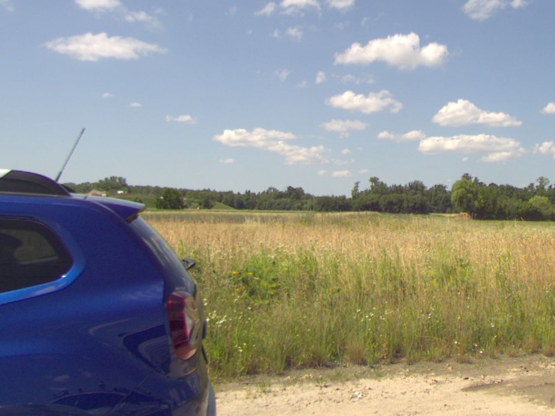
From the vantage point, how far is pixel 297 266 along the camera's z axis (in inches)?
339

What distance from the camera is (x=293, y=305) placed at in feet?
22.0

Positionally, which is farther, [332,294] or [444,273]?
[444,273]

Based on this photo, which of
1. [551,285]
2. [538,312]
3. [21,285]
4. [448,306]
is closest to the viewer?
[21,285]

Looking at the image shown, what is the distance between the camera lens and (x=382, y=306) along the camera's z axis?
6.87 metres

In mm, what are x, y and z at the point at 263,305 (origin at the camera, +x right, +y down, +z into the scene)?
(-136, 1140, 7365)

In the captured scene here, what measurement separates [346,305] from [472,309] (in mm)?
1541

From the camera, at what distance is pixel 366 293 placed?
784cm

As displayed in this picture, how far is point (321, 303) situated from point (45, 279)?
523cm

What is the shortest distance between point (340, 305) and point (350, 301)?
14 centimetres

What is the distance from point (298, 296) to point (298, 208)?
2630 cm

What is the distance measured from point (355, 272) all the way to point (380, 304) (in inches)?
66.6

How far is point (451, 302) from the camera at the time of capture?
23.3ft

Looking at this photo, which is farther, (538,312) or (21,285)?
(538,312)

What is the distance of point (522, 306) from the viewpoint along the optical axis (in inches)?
279

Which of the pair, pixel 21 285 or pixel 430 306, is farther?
pixel 430 306

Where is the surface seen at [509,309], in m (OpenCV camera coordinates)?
(2.89, 1.22, 7.09)

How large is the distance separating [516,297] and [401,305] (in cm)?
152

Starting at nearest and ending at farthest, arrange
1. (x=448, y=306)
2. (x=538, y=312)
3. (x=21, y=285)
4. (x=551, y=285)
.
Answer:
1. (x=21, y=285)
2. (x=448, y=306)
3. (x=538, y=312)
4. (x=551, y=285)

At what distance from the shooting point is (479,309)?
6.94 m

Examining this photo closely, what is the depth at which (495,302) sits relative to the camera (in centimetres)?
758

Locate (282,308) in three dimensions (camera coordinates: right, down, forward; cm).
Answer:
(8, 107, 671)

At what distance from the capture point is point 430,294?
7.09 meters
